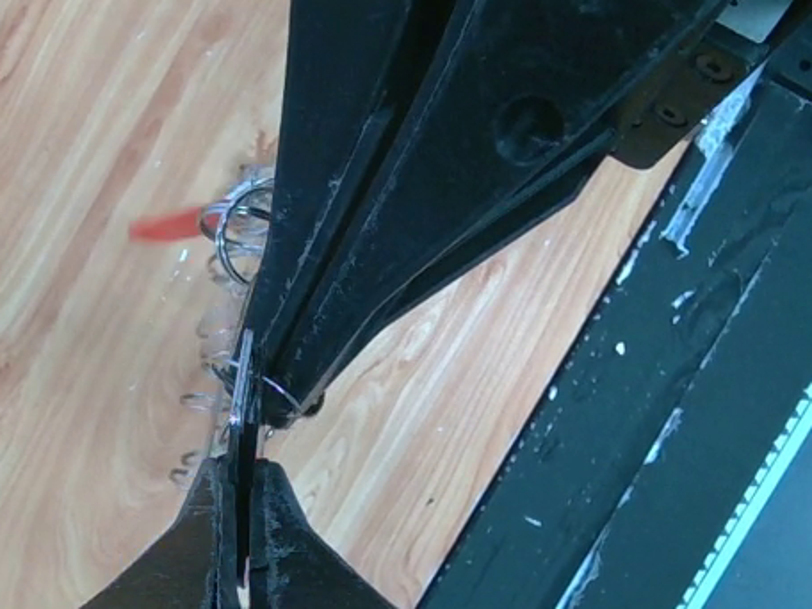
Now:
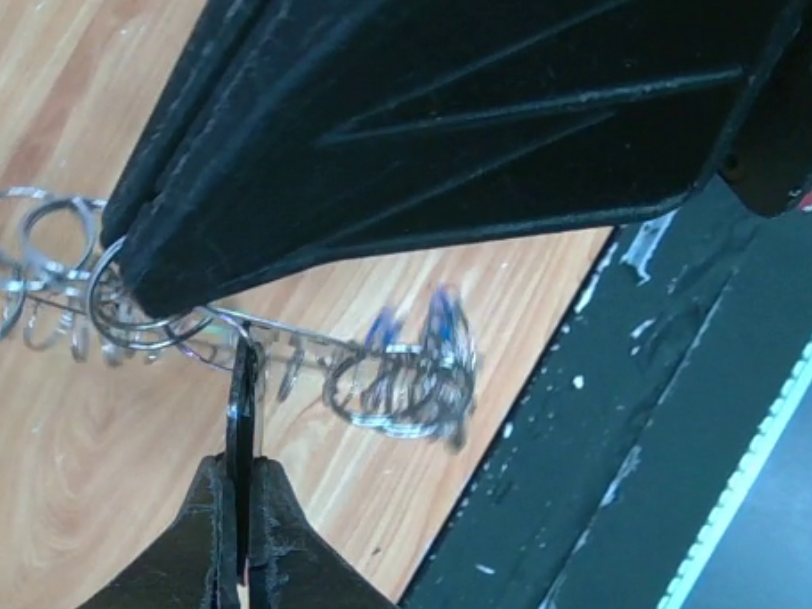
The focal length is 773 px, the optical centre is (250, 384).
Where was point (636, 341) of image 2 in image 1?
[677, 310]
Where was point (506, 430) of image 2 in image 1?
[551, 392]
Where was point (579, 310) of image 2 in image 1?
[620, 282]
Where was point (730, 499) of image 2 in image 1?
[777, 460]
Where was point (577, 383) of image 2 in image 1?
[619, 350]
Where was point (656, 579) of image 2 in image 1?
[702, 535]
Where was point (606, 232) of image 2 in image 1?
[646, 210]
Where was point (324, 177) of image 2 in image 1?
moved
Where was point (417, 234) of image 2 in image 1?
moved
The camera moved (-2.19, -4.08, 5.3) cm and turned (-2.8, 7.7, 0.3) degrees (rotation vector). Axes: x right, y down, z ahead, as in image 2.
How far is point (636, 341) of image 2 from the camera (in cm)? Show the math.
Same point in image 1: (677, 310)
Lens distortion: small
Corrected for the turn = (677, 310) rotated by (2.8, -7.7, -0.3) degrees = (552, 275)
Disparity in x = 552 − 636 = -84 px
Pixels from centre = 552 − 250 = 302 px
Depth = (focal length × move right − pixels from centre × move ahead) ÷ disparity = (773 × (-2.19) − 302 × 5.3) ÷ (-84) = (-1692.87 − 1600.6) ÷ (-84) = -3293.47 ÷ (-84) = 39.2 cm
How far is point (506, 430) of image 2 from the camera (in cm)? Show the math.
Same point in image 1: (551, 392)
Lens distortion: small
Corrected for the turn = (551, 392) rotated by (2.8, -7.7, -0.3) degrees = (437, 353)
Disparity in y = 353 − 430 = -77 px
Pixels from centre = 353 − 384 = -31 px
Depth = (focal length × move down − pixels from centre × move ahead) ÷ disparity = (773 × (-4.08) − (-31) × 5.3) ÷ (-77) = (-3153.84 − (-164.3)) ÷ (-77) = -2989.54 ÷ (-77) = 38.8 cm
